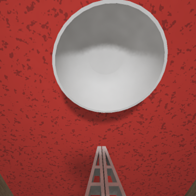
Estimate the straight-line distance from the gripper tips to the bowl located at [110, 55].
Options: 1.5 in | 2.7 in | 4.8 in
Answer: 4.8 in
